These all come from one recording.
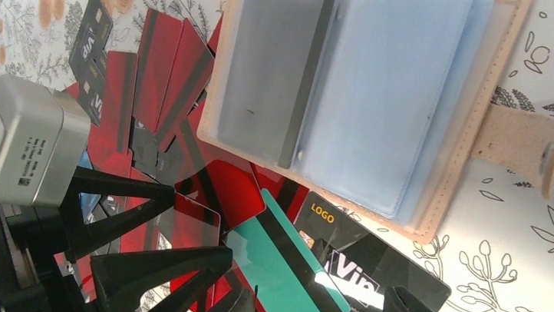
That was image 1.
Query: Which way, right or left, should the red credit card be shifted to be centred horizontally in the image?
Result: right
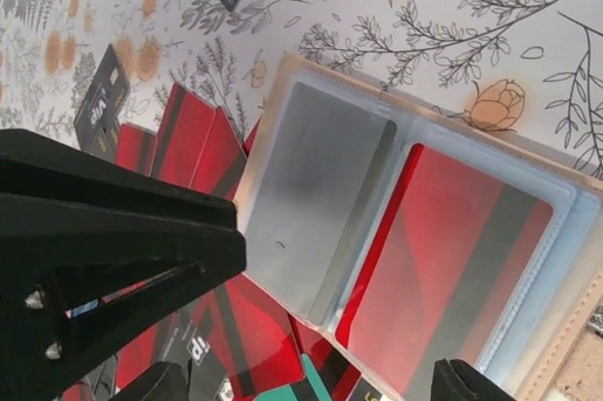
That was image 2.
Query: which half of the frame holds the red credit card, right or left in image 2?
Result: right
